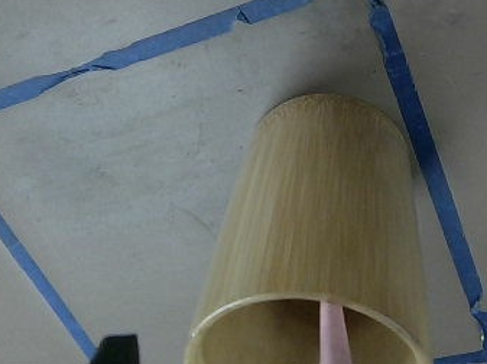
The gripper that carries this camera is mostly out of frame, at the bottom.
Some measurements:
* **TCP to the bamboo cup at [321, 221] along tool axis:** 3.0 inches
* **up-down alignment to the bamboo cup at [321, 221], tool frame:** Up 0.5 inches
